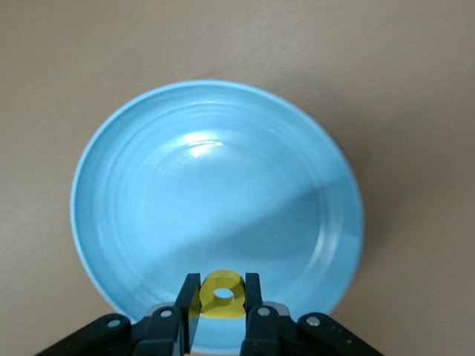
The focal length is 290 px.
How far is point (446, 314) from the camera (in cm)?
21.9
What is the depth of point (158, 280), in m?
0.227
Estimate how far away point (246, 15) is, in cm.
18.0
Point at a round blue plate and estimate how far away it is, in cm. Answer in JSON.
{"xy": [148, 185], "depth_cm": 21.1}
